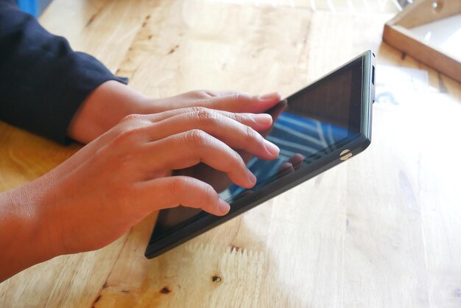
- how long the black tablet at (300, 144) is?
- Roughly 7.3 inches.
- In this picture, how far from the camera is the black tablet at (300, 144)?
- Roughly 20.0 inches.
